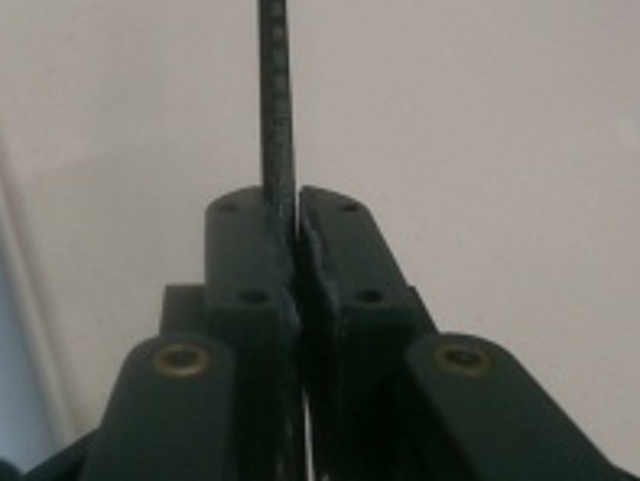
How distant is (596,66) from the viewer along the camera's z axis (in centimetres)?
27.1

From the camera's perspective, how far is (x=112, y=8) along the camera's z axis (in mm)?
173

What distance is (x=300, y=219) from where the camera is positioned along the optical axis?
0.11 m

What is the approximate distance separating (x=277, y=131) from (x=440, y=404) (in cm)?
6.0

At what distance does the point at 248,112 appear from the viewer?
0.18 meters

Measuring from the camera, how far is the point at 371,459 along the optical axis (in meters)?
0.08

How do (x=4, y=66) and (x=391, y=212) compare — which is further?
(x=391, y=212)

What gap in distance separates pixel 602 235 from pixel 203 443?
199 mm

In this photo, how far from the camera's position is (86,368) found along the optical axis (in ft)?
0.45

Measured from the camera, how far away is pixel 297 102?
19.2 cm

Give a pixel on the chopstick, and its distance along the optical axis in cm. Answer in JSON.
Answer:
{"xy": [274, 24], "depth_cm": 12.8}

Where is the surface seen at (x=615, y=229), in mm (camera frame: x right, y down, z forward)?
(92, -4, 238)

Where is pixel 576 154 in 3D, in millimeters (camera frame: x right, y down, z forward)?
(82, -29, 243)

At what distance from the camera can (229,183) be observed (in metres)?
0.17

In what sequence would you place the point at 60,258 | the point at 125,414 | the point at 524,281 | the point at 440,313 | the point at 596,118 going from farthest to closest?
the point at 596,118 > the point at 524,281 > the point at 440,313 > the point at 60,258 > the point at 125,414

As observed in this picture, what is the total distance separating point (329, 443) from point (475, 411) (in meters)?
0.02

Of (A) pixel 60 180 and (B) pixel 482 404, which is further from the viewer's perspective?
(A) pixel 60 180
